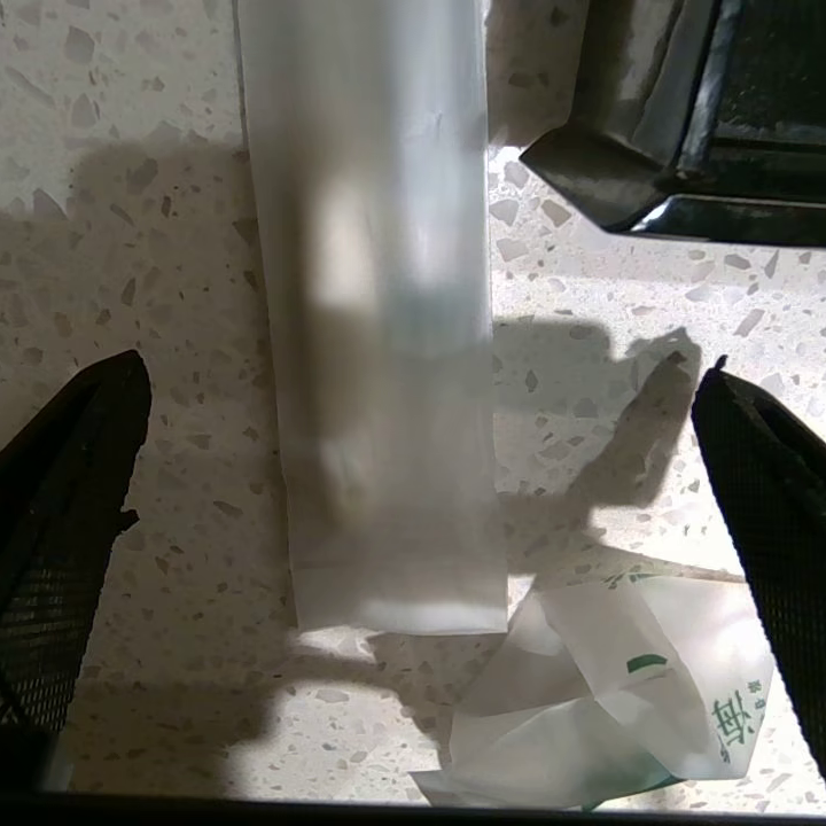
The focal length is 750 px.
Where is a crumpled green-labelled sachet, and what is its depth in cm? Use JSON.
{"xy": [624, 699], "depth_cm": 13.2}
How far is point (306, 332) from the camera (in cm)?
12.9
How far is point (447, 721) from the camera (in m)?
0.17
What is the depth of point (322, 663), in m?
0.16
